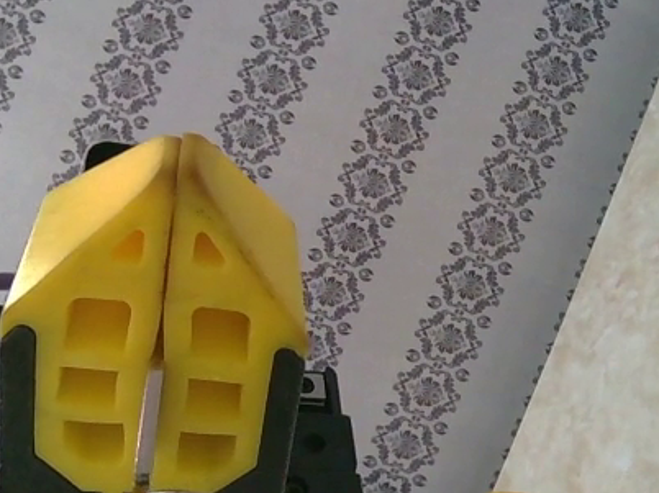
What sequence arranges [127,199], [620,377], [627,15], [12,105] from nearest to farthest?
1. [127,199]
2. [620,377]
3. [12,105]
4. [627,15]

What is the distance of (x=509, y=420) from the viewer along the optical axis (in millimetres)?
671

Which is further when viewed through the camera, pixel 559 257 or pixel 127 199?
pixel 559 257

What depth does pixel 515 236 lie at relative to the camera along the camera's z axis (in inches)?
26.73

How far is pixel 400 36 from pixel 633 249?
12.50 inches

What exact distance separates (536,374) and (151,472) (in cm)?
62.0

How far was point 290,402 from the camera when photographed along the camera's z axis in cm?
11.5

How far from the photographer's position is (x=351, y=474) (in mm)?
157

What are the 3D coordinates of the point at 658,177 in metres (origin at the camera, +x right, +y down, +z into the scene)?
(0.265, -0.055, 0.530)

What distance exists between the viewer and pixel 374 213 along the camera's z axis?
2.202ft

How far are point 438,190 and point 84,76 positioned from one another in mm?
378

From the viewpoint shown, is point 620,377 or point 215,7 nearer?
point 620,377

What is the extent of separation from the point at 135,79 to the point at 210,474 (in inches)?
23.78

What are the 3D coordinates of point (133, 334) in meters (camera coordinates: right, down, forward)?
(-0.032, 0.015, 0.105)

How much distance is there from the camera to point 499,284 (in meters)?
0.68

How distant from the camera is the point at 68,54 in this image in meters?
0.65

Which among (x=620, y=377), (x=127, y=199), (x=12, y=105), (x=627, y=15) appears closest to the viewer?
(x=127, y=199)

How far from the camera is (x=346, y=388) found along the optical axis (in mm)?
664

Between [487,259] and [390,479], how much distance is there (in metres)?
0.25

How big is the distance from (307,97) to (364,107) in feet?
0.20

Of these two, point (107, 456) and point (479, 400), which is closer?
point (107, 456)

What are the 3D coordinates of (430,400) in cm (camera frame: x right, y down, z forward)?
(10.5, 16.1, 66.8)

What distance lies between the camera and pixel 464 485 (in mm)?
666
